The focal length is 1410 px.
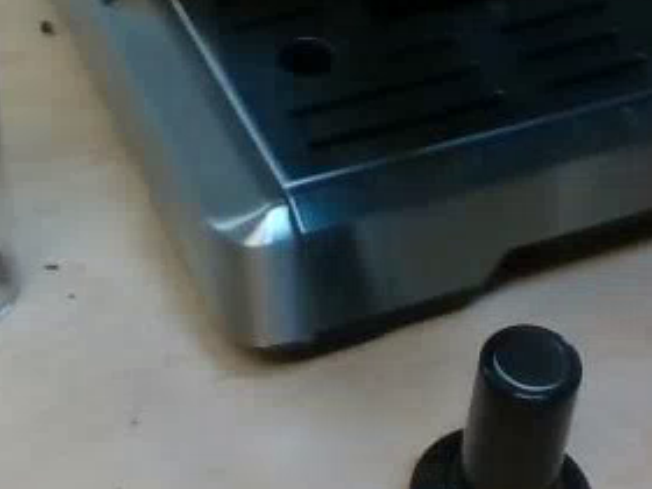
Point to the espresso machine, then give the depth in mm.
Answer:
(504, 3), 467 mm

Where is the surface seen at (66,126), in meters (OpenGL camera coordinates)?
(-0.093, 0.042, -0.501)

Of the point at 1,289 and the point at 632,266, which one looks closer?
the point at 1,289

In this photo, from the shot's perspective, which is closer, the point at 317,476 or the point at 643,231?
the point at 317,476

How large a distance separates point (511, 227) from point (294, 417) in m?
0.086

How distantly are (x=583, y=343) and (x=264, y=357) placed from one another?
98mm

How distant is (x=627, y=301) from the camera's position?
0.451m

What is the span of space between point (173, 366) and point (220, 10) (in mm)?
119

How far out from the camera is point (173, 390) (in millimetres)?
417

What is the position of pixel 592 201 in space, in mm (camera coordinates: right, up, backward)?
(80, 13, -431)

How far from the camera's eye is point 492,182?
0.413 meters

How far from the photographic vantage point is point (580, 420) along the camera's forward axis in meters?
0.416

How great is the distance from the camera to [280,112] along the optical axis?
424 millimetres

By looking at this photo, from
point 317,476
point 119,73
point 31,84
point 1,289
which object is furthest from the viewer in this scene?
point 31,84

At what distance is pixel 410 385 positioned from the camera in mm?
423

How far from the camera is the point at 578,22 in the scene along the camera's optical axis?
0.461 m

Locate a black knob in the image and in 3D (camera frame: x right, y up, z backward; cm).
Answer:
[508, 466], at (4.5, -5.5, -35.3)

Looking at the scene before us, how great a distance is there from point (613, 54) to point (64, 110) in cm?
19.3

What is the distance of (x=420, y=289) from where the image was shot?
423 mm
